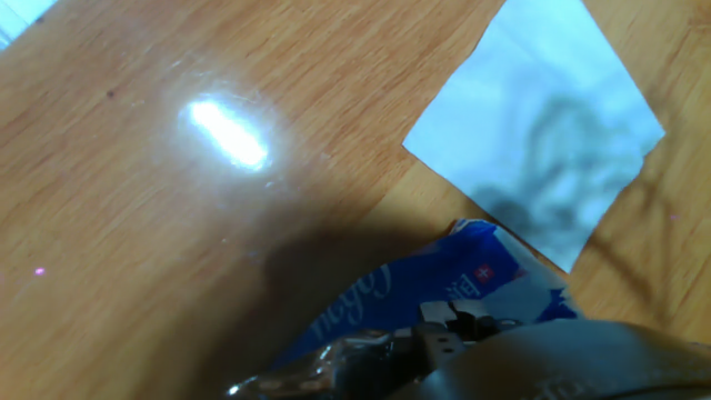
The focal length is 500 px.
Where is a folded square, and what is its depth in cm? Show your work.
Location: (540, 128)
Endpoints: (483, 208), (608, 42)
Apparent size = √((608 − 483)² + (208 − 42)²) = 208 px
Physical size ≈ 11.6 cm
Distance = focal length × physical size / apparent size = 500 × 11.6 / 208 = 27.9 cm
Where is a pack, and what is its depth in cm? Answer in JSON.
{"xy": [412, 295], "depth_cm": 22.6}
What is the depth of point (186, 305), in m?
0.23
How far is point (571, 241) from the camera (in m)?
0.28
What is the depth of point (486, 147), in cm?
26.2
